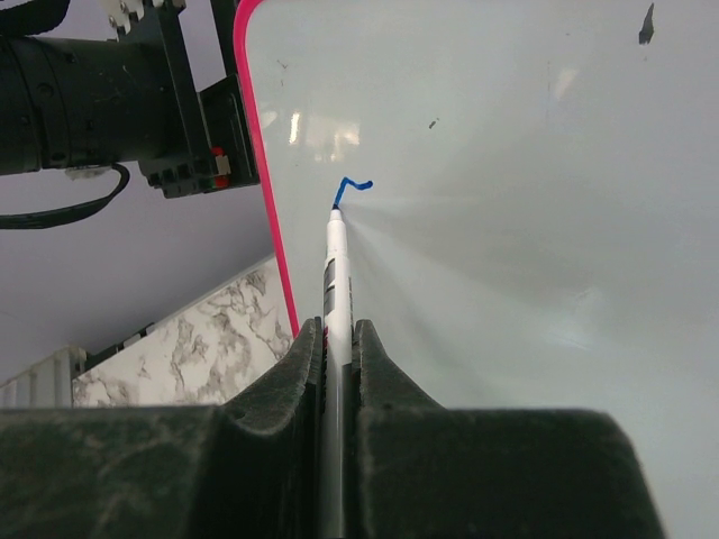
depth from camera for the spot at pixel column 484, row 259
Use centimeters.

17.7

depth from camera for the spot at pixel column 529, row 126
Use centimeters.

14.2

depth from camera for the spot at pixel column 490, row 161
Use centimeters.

15.5

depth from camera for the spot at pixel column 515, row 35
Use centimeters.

12.9

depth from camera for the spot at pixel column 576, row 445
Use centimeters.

3.3

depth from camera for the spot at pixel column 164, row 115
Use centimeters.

21.3

